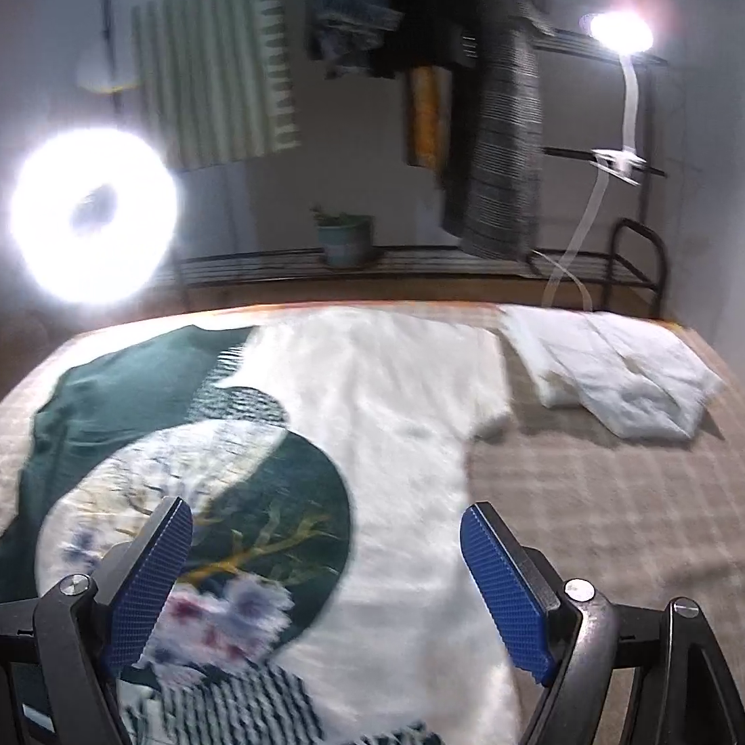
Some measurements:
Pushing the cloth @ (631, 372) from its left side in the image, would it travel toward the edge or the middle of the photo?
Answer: The edge
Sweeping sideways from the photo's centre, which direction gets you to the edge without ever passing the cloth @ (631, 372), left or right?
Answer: Left
